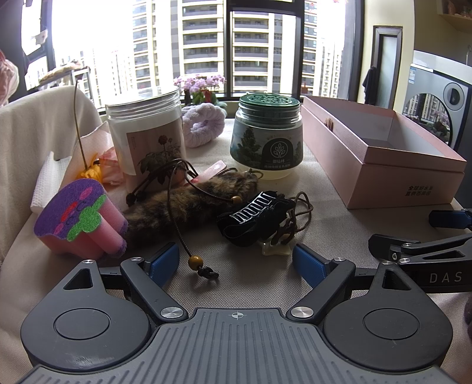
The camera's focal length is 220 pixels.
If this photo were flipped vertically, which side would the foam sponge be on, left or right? left
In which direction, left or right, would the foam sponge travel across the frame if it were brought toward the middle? right
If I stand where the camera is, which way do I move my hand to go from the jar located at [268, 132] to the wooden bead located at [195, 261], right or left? left
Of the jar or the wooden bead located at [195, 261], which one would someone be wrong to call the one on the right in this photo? the wooden bead
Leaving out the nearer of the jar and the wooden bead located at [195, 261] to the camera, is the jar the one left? yes
